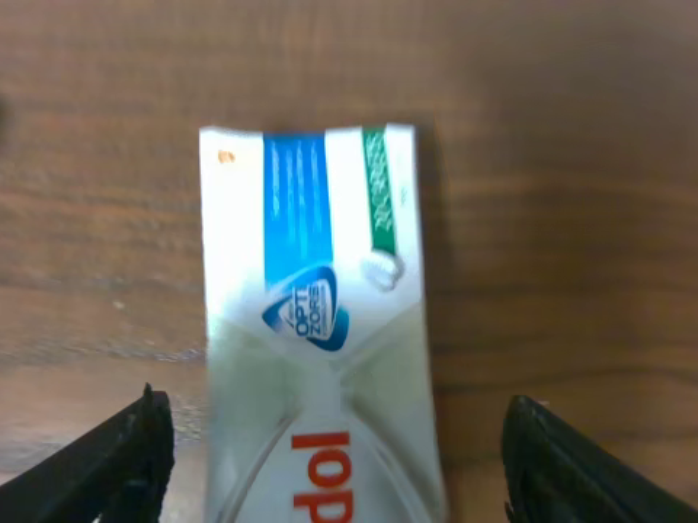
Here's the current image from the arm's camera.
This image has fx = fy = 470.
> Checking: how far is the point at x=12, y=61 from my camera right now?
13.7 centimetres.
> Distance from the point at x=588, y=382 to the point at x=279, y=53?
12.8 centimetres.
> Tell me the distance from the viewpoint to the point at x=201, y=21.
14.3 centimetres.
